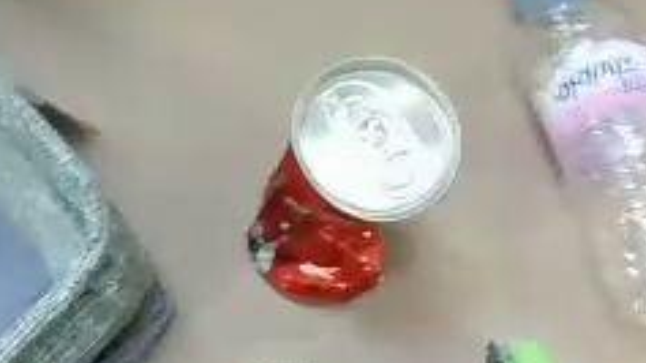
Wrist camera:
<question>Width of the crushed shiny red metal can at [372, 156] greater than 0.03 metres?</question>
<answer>yes</answer>
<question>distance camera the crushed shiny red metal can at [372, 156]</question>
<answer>0.292 metres</answer>
